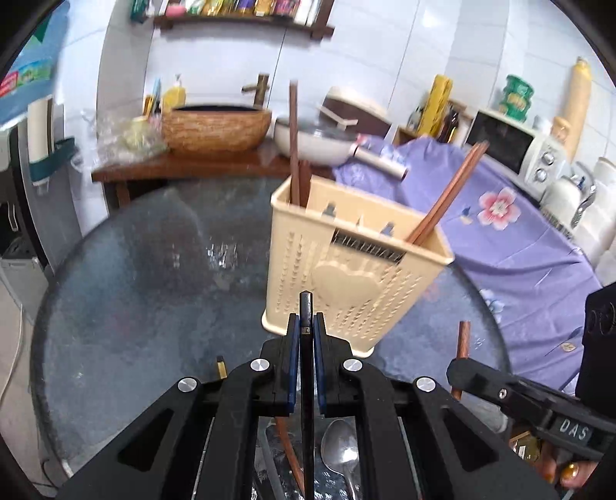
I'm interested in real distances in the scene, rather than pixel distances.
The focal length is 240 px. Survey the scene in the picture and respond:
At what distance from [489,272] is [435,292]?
351 mm

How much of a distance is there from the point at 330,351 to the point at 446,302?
0.37 m

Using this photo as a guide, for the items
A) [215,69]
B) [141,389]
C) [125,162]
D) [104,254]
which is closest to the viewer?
[141,389]

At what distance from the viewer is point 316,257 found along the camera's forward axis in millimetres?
179

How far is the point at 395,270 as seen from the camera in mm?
169

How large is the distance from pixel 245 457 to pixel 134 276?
314 mm

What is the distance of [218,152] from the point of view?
0.62 meters

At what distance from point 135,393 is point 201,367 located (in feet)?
0.26

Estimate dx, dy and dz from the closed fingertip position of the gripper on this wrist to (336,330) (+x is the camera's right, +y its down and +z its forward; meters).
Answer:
(0.030, 0.040, 0.104)

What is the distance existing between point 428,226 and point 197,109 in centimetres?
93.7

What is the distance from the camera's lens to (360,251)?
0.543ft

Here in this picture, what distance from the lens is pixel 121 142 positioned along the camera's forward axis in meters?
0.50

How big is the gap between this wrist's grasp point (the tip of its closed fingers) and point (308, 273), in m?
0.07

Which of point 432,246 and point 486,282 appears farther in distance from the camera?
point 486,282

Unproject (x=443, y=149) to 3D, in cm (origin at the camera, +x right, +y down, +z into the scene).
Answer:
(58.0, -47.0, 81.1)

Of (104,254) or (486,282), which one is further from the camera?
(486,282)

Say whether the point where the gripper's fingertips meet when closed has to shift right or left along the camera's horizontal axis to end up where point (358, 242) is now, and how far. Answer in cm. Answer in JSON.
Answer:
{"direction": "right", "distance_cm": 3.5}

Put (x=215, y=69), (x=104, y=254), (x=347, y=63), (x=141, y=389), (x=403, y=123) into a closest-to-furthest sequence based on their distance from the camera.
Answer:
(x=141, y=389) → (x=104, y=254) → (x=215, y=69) → (x=347, y=63) → (x=403, y=123)

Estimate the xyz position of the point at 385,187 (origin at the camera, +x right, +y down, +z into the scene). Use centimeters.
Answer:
(25.2, -23.1, 71.7)

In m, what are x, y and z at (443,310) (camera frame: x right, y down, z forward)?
(0.228, 0.087, 0.345)

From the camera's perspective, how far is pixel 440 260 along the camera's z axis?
152mm

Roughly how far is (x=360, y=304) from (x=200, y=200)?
39.3cm

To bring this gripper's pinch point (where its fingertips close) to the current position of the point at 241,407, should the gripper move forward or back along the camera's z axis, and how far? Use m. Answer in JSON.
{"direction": "back", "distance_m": 0.072}

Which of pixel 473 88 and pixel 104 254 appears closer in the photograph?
pixel 104 254

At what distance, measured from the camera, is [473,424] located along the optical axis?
0.04 meters

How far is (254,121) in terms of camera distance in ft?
1.99

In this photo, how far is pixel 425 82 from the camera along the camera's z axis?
0.90m
